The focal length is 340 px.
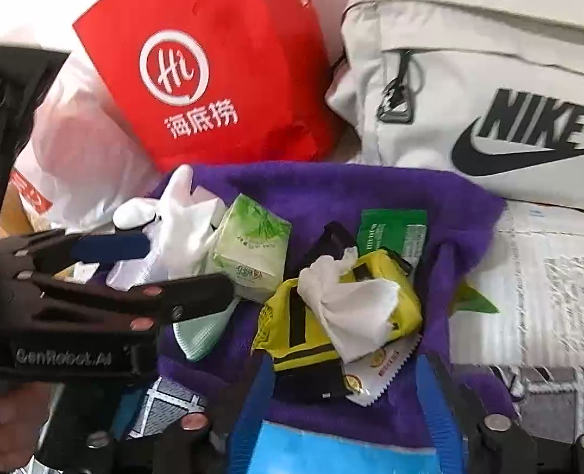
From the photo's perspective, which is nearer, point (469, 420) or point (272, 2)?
point (469, 420)

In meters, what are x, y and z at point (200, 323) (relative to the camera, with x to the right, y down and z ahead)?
(-0.068, 0.060, 0.231)

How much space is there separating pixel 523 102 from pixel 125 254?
30.2cm

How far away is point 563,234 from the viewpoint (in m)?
0.207

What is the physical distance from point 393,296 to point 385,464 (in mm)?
81

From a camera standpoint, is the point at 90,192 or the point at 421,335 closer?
the point at 421,335

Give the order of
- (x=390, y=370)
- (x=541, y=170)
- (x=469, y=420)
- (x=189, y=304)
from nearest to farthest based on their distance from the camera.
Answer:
1. (x=469, y=420)
2. (x=189, y=304)
3. (x=390, y=370)
4. (x=541, y=170)

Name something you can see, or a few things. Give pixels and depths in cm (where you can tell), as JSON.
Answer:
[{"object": "red paper bag", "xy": [225, 44], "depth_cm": 26.1}, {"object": "crumpled white tissue", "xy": [355, 305], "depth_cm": 16.8}, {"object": "beige Nike bag", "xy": [518, 93], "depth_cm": 19.0}, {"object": "green tissue pack", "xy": [252, 240], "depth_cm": 25.4}, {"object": "purple towel", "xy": [366, 185], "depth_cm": 28.2}, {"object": "yellow mesh pouch", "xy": [306, 332]}]

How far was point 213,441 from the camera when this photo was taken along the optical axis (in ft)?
0.230

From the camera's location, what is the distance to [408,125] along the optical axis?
248 mm

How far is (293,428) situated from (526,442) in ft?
0.356

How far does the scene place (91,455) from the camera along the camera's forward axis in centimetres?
6.0

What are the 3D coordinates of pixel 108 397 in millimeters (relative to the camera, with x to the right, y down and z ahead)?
(-161, 127, 229)

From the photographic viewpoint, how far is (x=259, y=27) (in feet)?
0.802

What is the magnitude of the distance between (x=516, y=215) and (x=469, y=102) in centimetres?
10.3

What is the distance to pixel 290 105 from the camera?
298 millimetres

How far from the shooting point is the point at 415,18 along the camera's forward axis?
8.39 inches

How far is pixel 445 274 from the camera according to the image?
0.190 m
